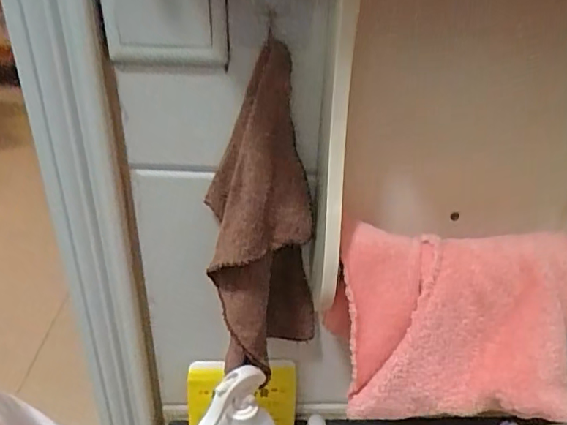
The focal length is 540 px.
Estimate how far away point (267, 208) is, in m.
0.40
